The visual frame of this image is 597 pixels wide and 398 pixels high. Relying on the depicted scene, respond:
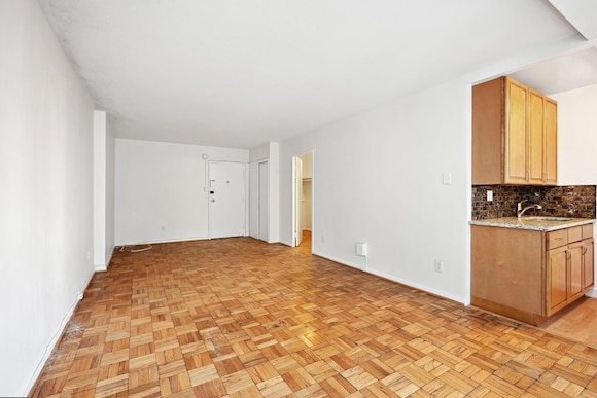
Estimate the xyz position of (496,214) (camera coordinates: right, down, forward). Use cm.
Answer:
(216, 17, 309)

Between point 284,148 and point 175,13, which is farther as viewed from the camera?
point 284,148

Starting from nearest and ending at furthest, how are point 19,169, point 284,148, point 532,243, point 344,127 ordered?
point 19,169, point 532,243, point 344,127, point 284,148

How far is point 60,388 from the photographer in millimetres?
1437

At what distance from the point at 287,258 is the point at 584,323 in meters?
3.36

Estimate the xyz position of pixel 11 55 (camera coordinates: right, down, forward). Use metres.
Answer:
(-1.39, -0.70, 1.27)

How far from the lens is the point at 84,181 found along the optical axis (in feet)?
9.79

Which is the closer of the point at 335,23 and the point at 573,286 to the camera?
the point at 335,23

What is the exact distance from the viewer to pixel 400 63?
7.99ft

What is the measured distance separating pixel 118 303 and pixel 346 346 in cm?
218

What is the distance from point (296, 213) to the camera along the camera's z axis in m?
5.57

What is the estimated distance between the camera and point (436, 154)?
2955mm

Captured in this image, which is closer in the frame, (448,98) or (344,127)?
(448,98)

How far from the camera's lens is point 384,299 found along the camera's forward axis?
9.21 feet

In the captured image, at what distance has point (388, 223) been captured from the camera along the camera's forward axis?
3480 mm

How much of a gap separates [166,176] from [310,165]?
3.79 metres

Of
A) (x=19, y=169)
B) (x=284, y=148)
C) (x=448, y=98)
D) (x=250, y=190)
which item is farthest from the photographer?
(x=250, y=190)

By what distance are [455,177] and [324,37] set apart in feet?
6.06

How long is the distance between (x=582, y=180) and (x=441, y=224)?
1.70 meters

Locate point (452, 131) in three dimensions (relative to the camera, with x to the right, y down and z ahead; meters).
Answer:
(1.54, -0.68, 2.82)

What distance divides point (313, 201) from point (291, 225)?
0.94 m

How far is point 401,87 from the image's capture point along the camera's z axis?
9.89 ft

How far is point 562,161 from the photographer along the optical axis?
3.27m
